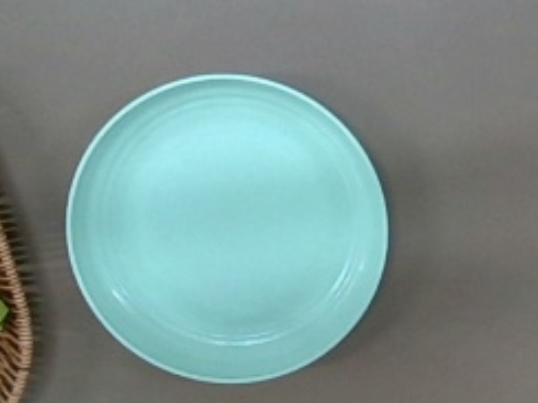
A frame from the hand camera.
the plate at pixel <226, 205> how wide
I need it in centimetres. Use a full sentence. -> The physical width of the plate at pixel <226, 205> comes out to 19.8 cm.
